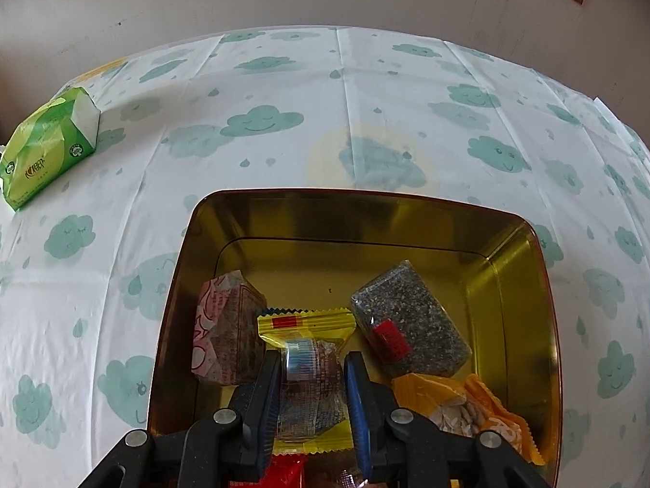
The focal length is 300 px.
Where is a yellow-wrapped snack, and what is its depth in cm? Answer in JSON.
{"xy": [309, 377], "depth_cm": 10.9}
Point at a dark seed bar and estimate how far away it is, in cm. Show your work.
Location: (411, 326)
Edge pixels: (374, 352), (443, 307)
Span in the image = √((443 - 374)² + (352 - 307)²) = 82 px
Real span ≈ 3.9 cm
Depth = focal length · real span / span in the image = 300 · 3.9 / 82 = 14.3 cm
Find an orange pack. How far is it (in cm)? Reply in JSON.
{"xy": [466, 408], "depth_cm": 10.1}
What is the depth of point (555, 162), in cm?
21.4
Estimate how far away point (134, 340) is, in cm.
15.7
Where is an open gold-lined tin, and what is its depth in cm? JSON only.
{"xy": [365, 217], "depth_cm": 14.8}
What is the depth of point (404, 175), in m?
0.199
